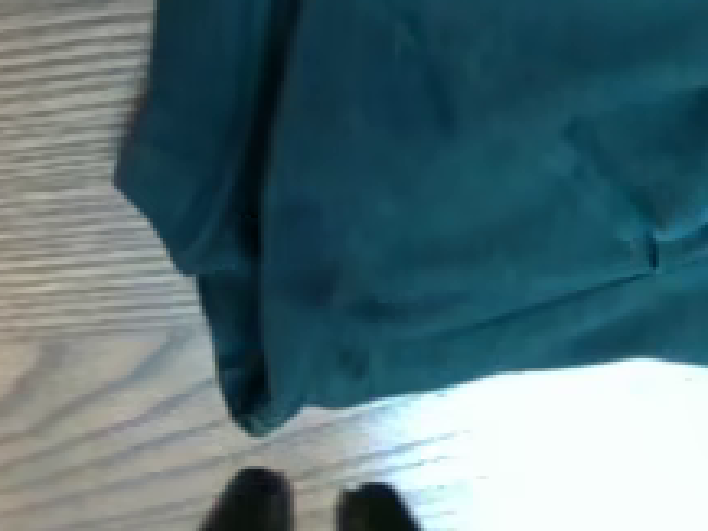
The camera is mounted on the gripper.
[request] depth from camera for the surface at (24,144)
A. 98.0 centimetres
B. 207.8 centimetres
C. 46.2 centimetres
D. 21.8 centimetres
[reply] D.
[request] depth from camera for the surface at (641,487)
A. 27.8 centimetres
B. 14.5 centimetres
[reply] A.
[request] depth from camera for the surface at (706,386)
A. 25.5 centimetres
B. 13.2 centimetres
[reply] A.
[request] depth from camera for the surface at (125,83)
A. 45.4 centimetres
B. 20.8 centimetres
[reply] B.
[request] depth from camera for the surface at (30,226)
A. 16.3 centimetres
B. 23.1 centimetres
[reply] B.
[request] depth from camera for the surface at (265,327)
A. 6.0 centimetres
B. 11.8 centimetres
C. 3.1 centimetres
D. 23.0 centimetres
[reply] D.
